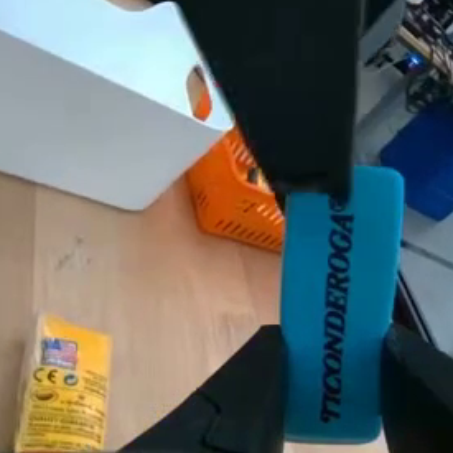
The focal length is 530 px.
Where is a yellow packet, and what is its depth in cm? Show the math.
Location: (68, 353)
Opposite edges: (23, 383), (106, 392)
Size in pixels = sqrt((106 - 23)^2 + (392 - 383)^2) = 83 px
True size: about 3.2 cm
Depth = focal length * true size / size in pixels = 530 * 3.2 / 83 = 20.4 cm
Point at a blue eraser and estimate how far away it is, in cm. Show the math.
Location: (343, 236)
Opposite edges: (329, 442), (345, 205)
Size in pixels = sqrt((345 - 329)^2 + (442 - 205)^2) = 238 px
True size: about 4.3 cm
Depth = focal length * true size / size in pixels = 530 * 4.3 / 238 = 9.6 cm
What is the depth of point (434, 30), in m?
2.702
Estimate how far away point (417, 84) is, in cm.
292.0
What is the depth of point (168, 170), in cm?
30.3
